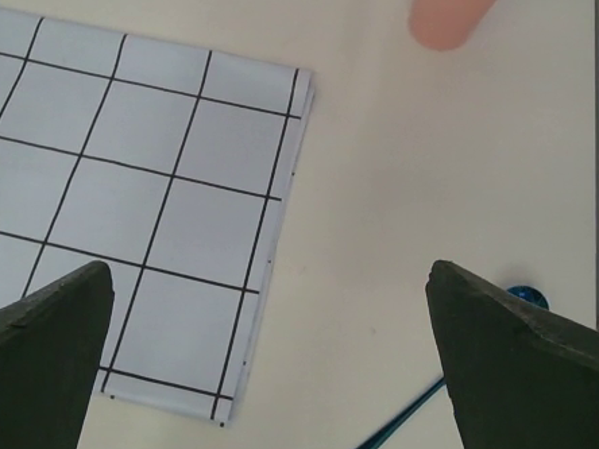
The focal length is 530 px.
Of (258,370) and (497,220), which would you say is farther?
(497,220)

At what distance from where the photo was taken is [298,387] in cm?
39.6

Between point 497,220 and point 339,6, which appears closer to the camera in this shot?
point 497,220

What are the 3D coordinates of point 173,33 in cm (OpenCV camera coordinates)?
(-12.2, -18.5, 49.7)

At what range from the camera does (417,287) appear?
43.2 centimetres

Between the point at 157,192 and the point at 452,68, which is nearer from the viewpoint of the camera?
the point at 157,192

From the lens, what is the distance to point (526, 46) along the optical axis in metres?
0.531

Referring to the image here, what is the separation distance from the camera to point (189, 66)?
484 mm

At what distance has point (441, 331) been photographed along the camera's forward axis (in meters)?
0.139

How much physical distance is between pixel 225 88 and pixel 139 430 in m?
0.296

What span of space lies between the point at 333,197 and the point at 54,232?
0.763 ft

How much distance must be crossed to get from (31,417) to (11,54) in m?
0.475

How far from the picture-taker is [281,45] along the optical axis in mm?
503

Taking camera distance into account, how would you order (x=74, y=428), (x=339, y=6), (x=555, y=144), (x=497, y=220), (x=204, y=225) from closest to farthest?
(x=74, y=428) → (x=204, y=225) → (x=497, y=220) → (x=555, y=144) → (x=339, y=6)

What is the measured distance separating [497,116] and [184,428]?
384 mm

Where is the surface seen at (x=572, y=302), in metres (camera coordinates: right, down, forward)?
(0.224, 0.064, 0.441)

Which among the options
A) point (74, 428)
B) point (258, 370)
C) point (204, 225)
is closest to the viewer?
point (74, 428)

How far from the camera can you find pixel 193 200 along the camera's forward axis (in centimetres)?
44.0

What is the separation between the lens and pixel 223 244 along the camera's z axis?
0.429m

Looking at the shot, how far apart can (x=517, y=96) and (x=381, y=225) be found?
7.71 inches

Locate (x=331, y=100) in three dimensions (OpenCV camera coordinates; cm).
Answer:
(2.9, -11.5, 48.6)

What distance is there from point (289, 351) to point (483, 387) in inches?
11.88

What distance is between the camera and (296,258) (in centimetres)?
43.1
